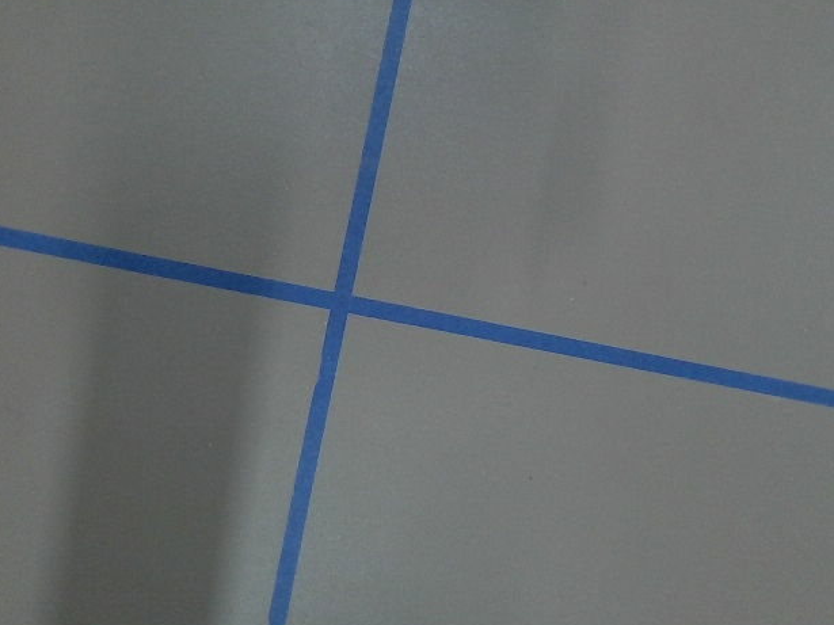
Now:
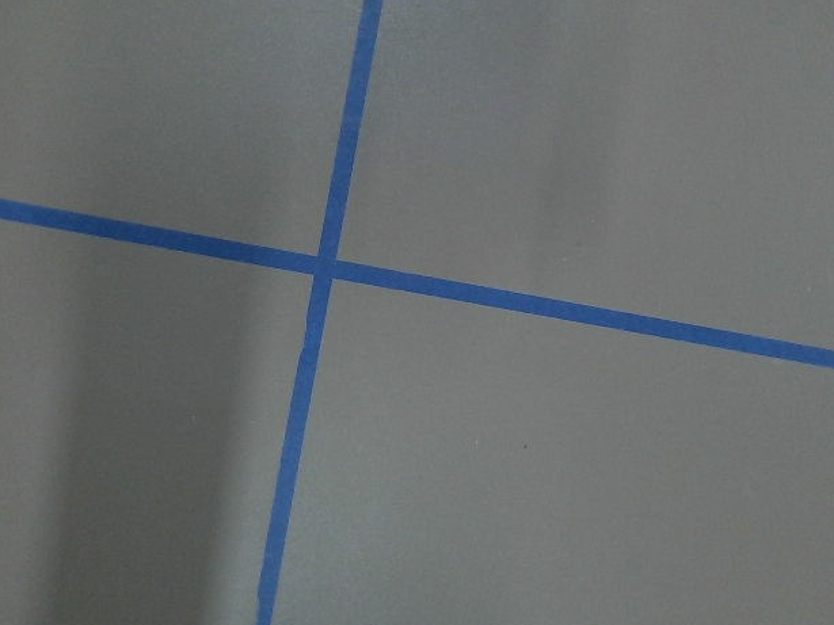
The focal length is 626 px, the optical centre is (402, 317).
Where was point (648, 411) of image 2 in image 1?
[650, 445]
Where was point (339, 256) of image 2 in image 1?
[355, 292]
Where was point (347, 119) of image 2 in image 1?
[365, 161]
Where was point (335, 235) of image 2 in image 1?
[351, 271]
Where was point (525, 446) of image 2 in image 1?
[531, 478]
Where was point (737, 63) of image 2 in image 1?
[738, 112]
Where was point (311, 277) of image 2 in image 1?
[327, 311]
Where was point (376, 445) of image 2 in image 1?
[386, 474]
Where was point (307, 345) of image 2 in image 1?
[321, 376]
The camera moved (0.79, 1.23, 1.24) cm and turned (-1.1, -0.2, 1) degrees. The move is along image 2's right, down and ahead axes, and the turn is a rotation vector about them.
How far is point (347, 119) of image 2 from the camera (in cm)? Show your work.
Same point in image 1: (365, 161)
Lens distortion: small
Corrected for the turn = (365, 161) rotated by (1.1, 0.2, -1) degrees = (364, 149)
Shift in y = 149 − 119 = 30 px
Pixels from centre = 149 − 317 = -168 px
Depth = (focal length × move down − pixels from centre × move ahead) / shift = (626 × 1.23 − (-168) × 1.24) / 30 = (769.98 − (-208.32)) / 30 = 978.3 / 30 = 32.6 cm
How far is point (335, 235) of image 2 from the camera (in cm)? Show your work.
Same point in image 1: (351, 271)
Lens distortion: small
Corrected for the turn = (351, 271) rotated by (1.1, 0.2, -1) degrees = (352, 260)
Shift in y = 260 − 235 = 25 px
Pixels from centre = 260 − 317 = -57 px
Depth = (focal length × move down − pixels from centre × move ahead) / shift = (626 × 1.23 − (-57) × 1.24) / 25 = (769.98 − (-70.68)) / 25 = 840.66 / 25 = 33.6 cm
